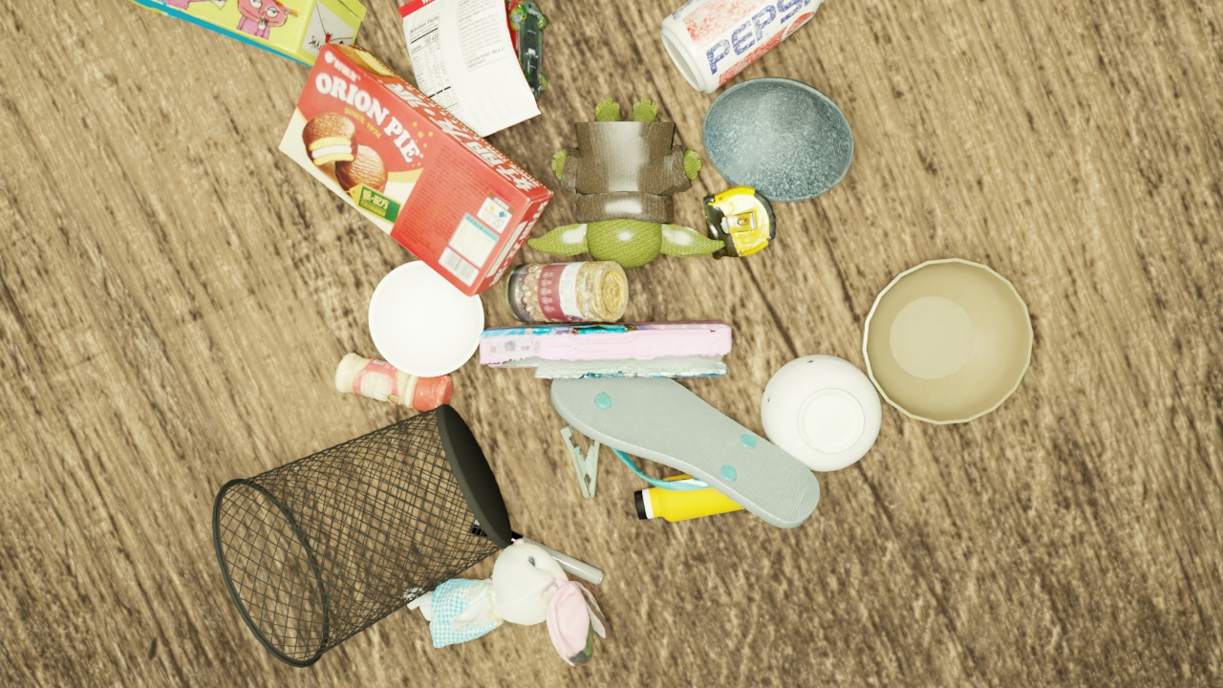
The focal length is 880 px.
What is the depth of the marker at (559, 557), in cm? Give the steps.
Edges: (472, 523), (603, 578)
Real size across the view ≈ 14.3 cm
Size in the image = √((603 - 472)² + (578 - 523)²) = 142 px
Distance = focal length × real size / size in the image = 880 × 14.3 / 142 = 88.6 cm
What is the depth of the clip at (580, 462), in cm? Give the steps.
Edges: (567, 425), (592, 497)
Real size across the view ≈ 7.5 cm
Size in the image = √((592 - 567)² + (497 - 425)²) = 76 px
Distance = focal length × real size / size in the image = 880 × 7.5 / 76 = 86.8 cm
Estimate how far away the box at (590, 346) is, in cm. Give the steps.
Edges: (478, 354), (732, 348)
Real size across the view ≈ 23.8 cm
Size in the image = √((732 - 478)² + (354 - 348)²) = 254 px
Distance = focal length × real size / size in the image = 880 × 23.8 / 254 = 82.5 cm
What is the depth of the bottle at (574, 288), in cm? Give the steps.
Edges: (504, 291), (628, 290)
Real size across the view ≈ 11.5 cm
Size in the image = √((628 - 504)² + (291 - 290)²) = 124 px
Distance = focal length × real size / size in the image = 880 × 11.5 / 124 = 81.6 cm
